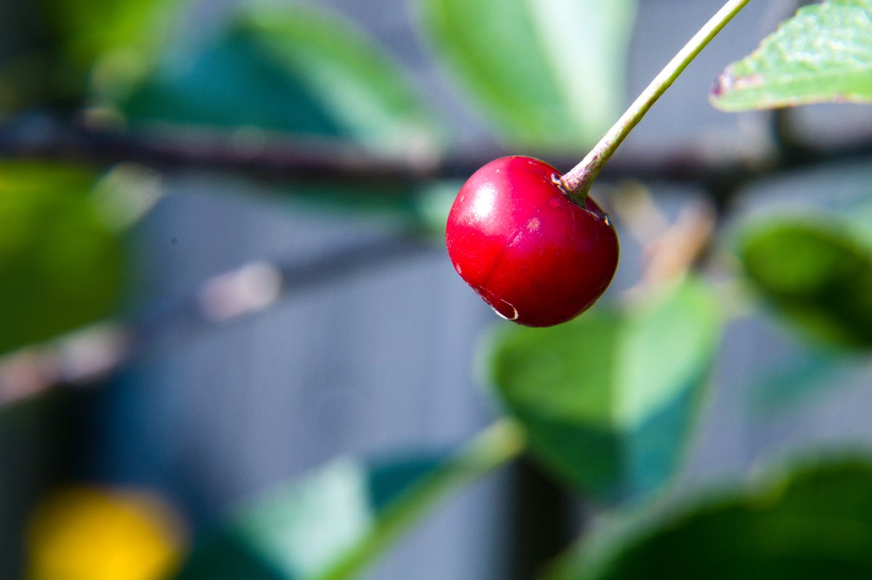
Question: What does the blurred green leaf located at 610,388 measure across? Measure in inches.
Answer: It's about 1.3in across.

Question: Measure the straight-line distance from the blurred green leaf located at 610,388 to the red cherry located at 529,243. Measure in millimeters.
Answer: 88mm or so.

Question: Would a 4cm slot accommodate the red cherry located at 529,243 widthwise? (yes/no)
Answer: yes

